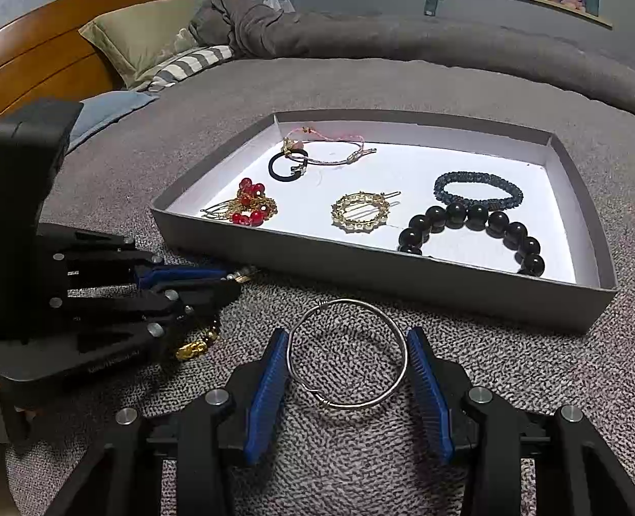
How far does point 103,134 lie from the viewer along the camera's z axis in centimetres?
57.3

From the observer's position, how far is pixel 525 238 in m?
0.16

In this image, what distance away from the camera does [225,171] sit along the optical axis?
0.28 metres

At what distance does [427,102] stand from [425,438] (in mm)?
421

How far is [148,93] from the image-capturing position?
2.598 feet

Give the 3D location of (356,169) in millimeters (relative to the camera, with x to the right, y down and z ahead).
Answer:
(32, -76, 260)

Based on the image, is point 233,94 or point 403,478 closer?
point 403,478

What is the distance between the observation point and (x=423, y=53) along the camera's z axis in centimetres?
59.7

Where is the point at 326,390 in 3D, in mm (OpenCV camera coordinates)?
(3, 56, 125)

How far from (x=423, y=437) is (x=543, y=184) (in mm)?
225

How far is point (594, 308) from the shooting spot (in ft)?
0.34

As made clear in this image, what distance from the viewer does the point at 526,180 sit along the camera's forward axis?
8.45 inches

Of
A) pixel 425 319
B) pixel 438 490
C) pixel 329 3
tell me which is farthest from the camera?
pixel 329 3

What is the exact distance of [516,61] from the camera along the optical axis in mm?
492

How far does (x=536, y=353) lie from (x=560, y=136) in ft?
1.09

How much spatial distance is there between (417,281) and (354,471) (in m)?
0.09

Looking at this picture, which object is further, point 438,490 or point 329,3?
point 329,3

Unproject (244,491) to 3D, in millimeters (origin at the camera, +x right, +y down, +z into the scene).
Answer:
(-31, 90, 96)

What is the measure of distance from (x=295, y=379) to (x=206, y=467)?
8.0cm

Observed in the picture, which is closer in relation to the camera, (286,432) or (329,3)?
(286,432)

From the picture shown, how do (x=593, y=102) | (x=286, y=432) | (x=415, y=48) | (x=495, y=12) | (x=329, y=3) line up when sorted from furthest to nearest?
(x=329, y=3) > (x=495, y=12) > (x=415, y=48) > (x=593, y=102) > (x=286, y=432)

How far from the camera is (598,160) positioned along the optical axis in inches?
9.42

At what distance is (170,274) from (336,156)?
7.33 inches
